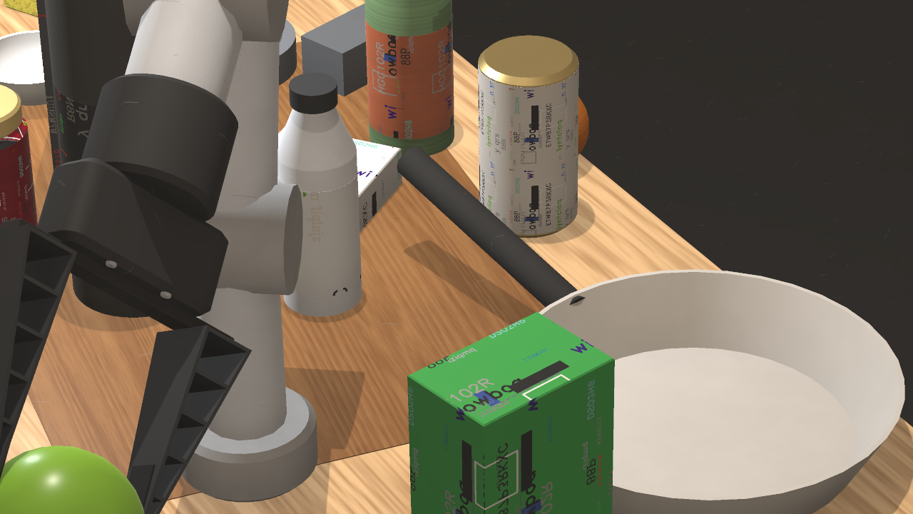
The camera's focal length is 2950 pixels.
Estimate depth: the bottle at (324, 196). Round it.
1.9 m
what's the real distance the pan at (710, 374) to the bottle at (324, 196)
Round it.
0.3 m
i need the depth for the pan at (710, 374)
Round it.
1.8 m
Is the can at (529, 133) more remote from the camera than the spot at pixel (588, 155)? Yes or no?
no
